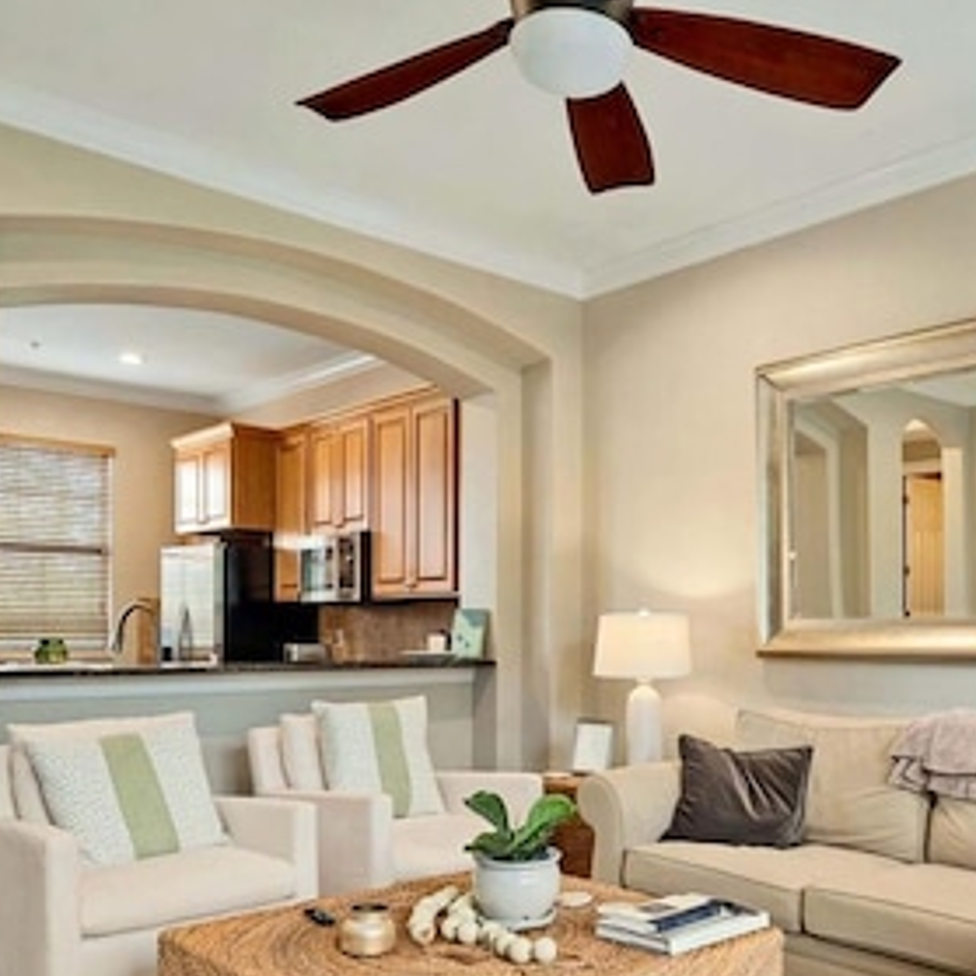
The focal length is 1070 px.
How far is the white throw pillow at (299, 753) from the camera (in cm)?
412.1
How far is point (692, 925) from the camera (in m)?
2.40
